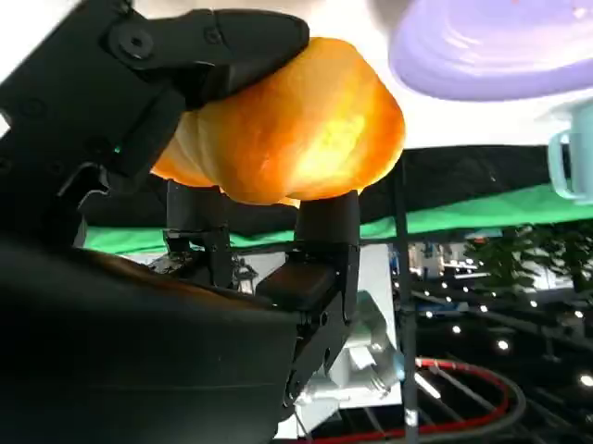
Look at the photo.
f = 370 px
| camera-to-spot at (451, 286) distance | 4.67 m. |
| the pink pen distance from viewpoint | Not in frame. |
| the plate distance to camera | 0.21 m. |
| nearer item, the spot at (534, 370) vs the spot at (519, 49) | The spot at (519, 49). |
